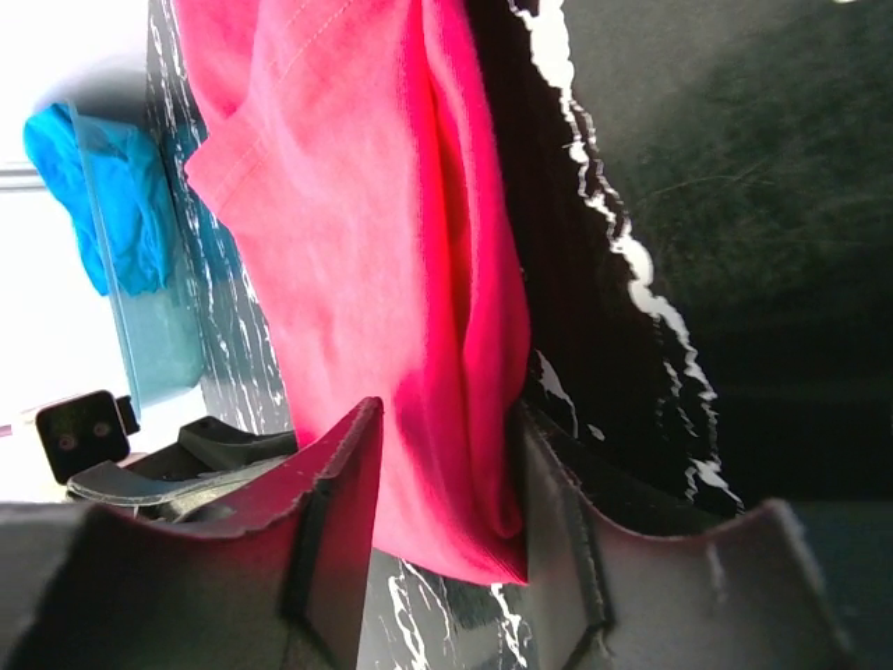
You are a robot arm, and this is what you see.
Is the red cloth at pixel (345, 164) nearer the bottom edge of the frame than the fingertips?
no
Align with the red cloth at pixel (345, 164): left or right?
left
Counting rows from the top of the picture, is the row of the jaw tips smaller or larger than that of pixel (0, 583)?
smaller
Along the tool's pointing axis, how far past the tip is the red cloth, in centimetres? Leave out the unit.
5.8
